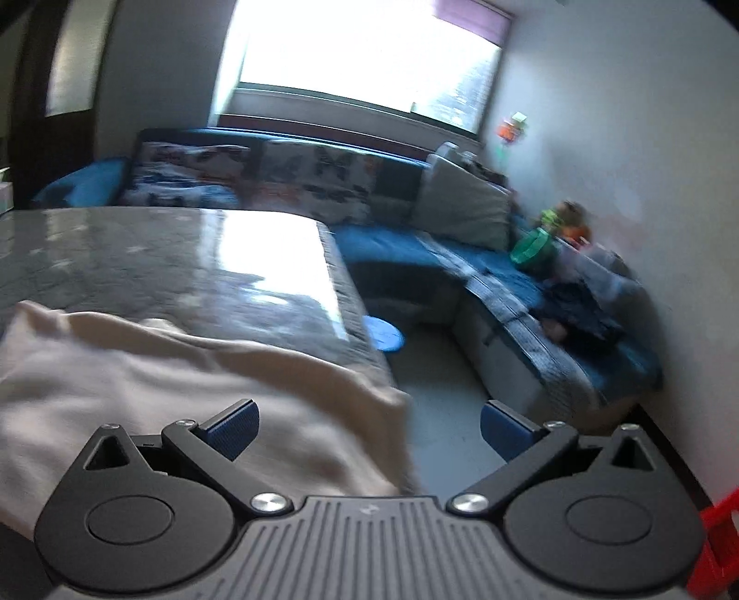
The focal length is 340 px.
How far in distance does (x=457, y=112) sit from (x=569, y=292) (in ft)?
6.844

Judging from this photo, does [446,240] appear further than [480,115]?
No

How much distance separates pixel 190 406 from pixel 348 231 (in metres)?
1.492

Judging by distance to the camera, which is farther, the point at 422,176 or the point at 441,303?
the point at 422,176

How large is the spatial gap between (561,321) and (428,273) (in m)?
0.600

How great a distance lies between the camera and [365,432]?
16.9 centimetres

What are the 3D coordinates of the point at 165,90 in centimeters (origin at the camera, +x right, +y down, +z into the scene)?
(-114.6, -128.8, 133.1)

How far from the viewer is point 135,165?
1322 millimetres

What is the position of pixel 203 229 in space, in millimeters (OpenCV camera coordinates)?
(-223, -122, 408)

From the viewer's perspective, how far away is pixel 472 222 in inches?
73.10

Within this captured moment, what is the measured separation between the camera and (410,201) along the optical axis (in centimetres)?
189.7

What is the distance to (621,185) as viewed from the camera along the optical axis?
1.342 m

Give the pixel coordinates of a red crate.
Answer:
(716,540)

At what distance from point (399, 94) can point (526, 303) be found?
6.705ft

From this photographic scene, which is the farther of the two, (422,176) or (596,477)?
(422,176)

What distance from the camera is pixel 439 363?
1435 millimetres

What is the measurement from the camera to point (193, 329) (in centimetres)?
23.8

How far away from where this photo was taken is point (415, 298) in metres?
1.496

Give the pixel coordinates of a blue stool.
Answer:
(384, 335)
